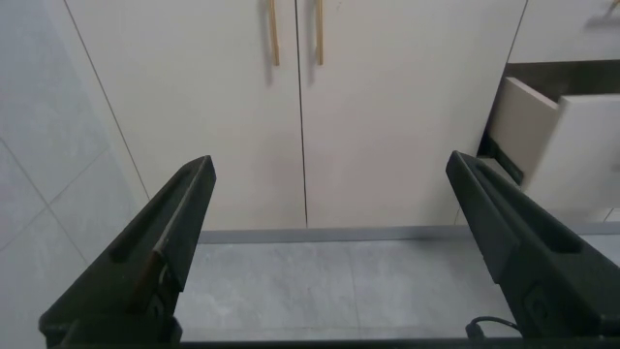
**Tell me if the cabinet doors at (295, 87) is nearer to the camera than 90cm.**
Yes.

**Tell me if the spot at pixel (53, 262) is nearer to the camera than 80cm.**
Yes.

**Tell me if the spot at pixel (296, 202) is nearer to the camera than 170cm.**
Yes.

